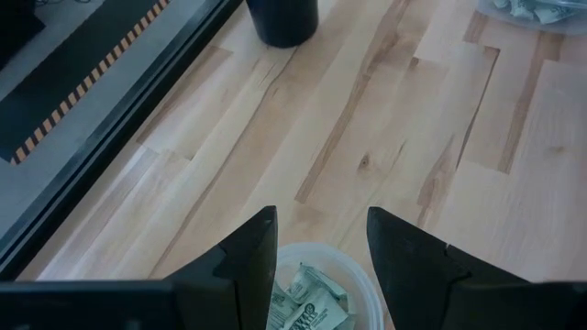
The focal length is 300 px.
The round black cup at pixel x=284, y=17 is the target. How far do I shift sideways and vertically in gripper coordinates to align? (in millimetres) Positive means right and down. [-25, -104]
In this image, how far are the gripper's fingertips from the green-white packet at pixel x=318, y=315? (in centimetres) 14.6
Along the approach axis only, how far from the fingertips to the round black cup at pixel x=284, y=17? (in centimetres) 30.0
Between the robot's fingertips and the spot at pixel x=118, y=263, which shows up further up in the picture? the robot's fingertips
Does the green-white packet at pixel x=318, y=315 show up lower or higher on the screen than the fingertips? lower
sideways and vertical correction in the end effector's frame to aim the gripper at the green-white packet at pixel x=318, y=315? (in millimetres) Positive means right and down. [7, 125]
